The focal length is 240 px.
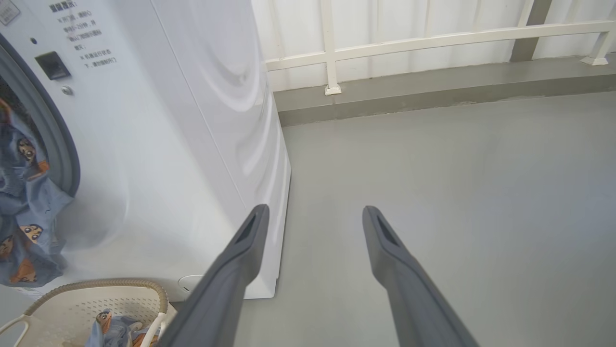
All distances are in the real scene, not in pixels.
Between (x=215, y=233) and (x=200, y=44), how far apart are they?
0.754 ft

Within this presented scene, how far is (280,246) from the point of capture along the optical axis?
1.736 ft

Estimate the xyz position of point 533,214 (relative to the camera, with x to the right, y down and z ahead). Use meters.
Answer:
(0.495, 0.091, 0.503)

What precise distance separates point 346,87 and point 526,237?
845mm

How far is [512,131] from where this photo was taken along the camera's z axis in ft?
2.420

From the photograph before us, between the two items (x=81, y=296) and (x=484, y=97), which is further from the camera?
(x=484, y=97)

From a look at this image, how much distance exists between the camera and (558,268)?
408 mm

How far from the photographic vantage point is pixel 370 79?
3.630ft

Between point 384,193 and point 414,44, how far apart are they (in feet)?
2.169

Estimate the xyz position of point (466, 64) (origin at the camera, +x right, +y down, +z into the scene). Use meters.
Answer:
(0.716, -0.492, 1.053)

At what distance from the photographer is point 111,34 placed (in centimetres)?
16.6

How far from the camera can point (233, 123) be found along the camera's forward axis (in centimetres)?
34.1

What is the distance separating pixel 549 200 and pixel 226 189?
693mm

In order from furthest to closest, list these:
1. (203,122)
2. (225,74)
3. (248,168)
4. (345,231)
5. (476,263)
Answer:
(345,231) → (476,263) → (248,168) → (225,74) → (203,122)

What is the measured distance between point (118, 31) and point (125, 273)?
391mm

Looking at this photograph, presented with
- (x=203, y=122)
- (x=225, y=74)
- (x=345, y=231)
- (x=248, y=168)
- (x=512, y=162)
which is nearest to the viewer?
(x=203, y=122)

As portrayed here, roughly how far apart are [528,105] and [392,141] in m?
0.536

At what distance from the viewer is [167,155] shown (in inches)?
9.13

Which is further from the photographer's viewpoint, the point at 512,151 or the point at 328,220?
the point at 512,151

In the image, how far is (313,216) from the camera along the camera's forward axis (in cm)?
60.8

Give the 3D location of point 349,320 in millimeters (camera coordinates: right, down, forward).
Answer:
(71, 256, 409)

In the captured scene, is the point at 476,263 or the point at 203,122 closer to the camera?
the point at 203,122

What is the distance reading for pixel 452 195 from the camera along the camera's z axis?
585 millimetres
